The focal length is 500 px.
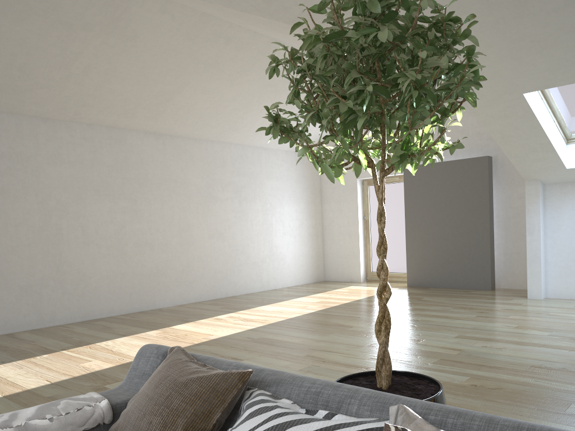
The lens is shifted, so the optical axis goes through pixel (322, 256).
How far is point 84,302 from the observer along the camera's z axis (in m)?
7.00

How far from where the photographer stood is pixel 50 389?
3829 millimetres

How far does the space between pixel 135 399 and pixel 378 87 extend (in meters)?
1.27

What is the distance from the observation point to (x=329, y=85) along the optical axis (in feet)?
4.95

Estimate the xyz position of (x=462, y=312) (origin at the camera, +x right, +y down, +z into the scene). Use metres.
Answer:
(1.80, 0.72, 6.37)

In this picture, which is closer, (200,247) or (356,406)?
(356,406)

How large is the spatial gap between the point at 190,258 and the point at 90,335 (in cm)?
265

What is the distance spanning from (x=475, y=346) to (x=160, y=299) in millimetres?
5192

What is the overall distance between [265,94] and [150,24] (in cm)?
243

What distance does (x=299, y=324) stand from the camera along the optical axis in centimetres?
608

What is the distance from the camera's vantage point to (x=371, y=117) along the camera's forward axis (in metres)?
1.57

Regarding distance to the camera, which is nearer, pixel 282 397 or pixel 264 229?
pixel 282 397

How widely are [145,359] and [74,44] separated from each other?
4926 mm

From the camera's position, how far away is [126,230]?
7.48 meters

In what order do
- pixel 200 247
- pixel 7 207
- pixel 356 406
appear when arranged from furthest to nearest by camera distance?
pixel 200 247
pixel 7 207
pixel 356 406

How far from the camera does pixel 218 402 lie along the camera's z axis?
149cm

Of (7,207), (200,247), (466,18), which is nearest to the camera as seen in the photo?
(466,18)

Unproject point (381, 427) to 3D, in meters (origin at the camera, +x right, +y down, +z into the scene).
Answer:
(0.14, 0.42, 1.21)

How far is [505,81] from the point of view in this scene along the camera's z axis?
5.14 metres

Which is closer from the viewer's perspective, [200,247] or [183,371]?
[183,371]

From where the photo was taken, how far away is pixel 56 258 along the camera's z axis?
6722 mm

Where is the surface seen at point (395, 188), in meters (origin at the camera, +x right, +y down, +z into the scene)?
(1.48, -1.37, 10.00)

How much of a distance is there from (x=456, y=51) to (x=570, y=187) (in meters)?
6.10
